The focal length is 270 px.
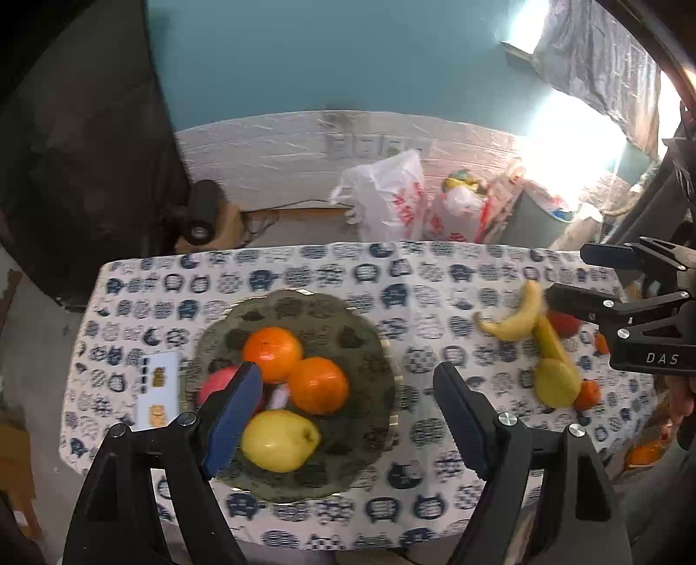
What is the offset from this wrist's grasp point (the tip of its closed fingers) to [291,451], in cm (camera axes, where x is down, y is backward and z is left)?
(11.3, -8.4, 5.1)

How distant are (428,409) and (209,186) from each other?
91.8 centimetres

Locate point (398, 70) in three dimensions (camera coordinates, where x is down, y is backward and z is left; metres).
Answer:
(-0.623, -0.539, -0.147)

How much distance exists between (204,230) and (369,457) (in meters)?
0.769

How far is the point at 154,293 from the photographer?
0.360 meters

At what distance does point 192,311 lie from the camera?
0.357 meters

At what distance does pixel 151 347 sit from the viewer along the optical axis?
0.321m

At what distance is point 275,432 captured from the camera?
0.223m

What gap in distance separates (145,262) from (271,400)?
0.340 m

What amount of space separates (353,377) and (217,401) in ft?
0.795

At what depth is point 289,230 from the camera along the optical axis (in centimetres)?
95.2

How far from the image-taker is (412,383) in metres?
0.287

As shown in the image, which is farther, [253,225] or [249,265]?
[253,225]

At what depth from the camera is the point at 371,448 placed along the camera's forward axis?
26.1 cm

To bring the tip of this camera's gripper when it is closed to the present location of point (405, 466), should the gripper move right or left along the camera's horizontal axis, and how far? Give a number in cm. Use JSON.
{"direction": "right", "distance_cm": 6.4}

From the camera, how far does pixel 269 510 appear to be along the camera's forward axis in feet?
0.687

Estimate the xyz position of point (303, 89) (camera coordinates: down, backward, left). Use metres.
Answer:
(-0.581, -0.589, 0.122)

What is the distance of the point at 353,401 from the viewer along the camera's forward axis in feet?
0.966

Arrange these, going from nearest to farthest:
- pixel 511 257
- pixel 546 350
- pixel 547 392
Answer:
1. pixel 547 392
2. pixel 546 350
3. pixel 511 257

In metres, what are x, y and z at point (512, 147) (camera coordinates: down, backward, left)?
(-0.522, -0.710, -0.595)

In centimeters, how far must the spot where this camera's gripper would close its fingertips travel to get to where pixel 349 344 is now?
20.4

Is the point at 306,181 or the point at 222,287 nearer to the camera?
the point at 222,287

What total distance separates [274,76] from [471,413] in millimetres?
835

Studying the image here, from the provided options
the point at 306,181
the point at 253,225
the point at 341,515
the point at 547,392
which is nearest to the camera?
the point at 341,515

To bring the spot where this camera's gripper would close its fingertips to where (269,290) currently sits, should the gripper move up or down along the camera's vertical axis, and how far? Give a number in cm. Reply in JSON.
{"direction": "up", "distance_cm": 3.9}

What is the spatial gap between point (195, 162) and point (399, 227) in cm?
73.1
